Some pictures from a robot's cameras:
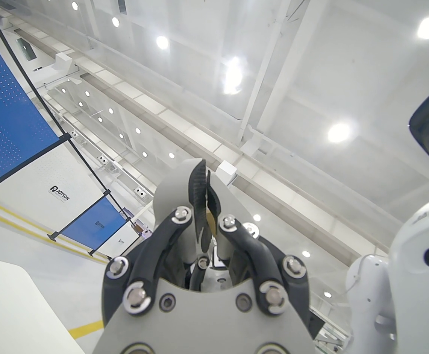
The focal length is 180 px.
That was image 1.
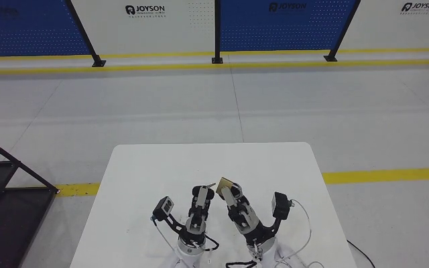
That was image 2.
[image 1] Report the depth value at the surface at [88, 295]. 7.6 feet.
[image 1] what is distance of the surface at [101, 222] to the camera 11.7 feet.
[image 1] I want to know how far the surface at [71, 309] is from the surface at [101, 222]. 6.7 feet.
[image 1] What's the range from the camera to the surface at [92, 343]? 5.2 feet.
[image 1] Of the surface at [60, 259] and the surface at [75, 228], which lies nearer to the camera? The surface at [60, 259].
